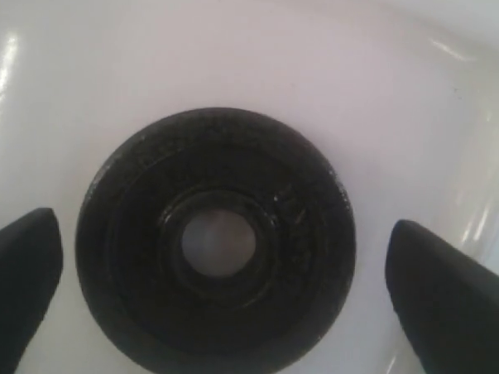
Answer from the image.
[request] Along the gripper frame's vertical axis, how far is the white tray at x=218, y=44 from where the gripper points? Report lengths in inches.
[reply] up by 2.3 in
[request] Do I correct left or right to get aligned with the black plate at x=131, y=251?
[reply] left
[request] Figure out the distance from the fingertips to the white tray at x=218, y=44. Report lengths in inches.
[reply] approximately 3.3 in
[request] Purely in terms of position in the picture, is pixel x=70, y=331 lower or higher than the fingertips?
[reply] lower
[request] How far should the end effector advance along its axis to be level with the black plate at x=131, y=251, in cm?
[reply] approximately 1.9 cm
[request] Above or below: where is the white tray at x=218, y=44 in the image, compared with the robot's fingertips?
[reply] above
